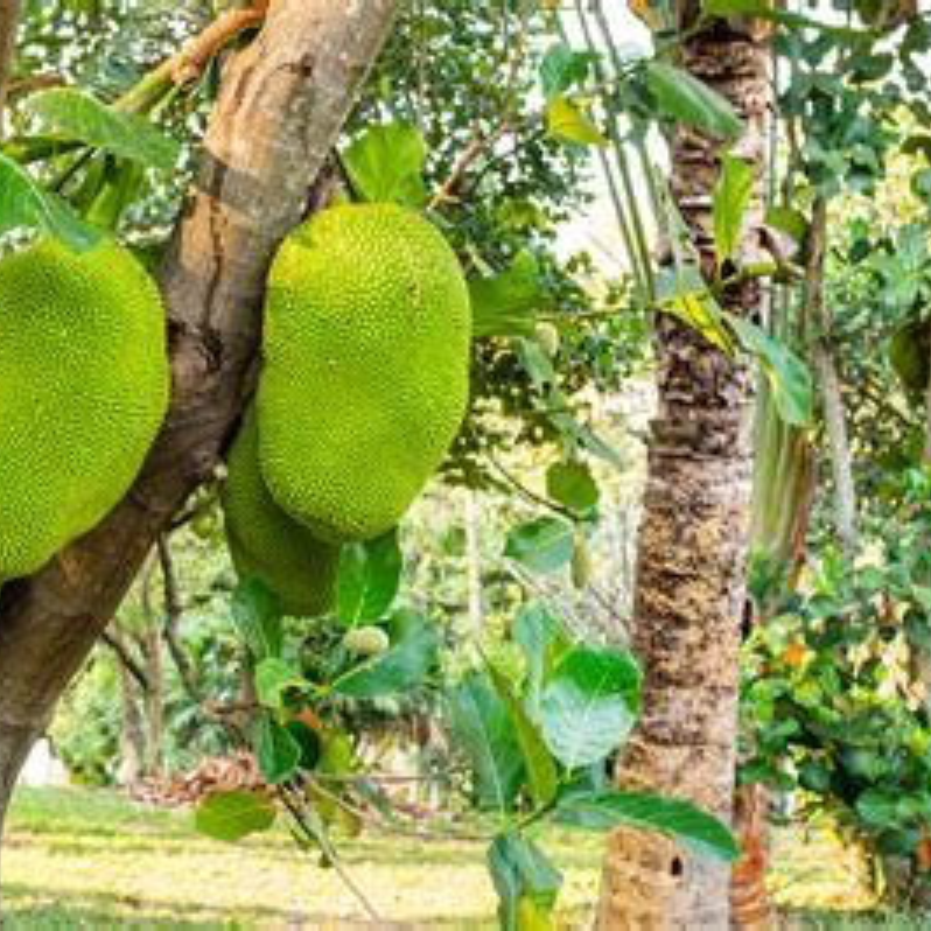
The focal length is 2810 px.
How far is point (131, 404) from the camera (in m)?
2.632
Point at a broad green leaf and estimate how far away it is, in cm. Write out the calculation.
Location: (659, 820)
Endpoints: (568, 799), (736, 845)
Span in the image = √((736 − 568)² + (845 − 799)²) = 174 px
Actual span ≈ 15.8 cm
Depth = focal length × actual span / span in the image = 2810 × 15.8 / 174 = 255.2 cm
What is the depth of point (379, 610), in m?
2.761
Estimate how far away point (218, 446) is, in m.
2.807
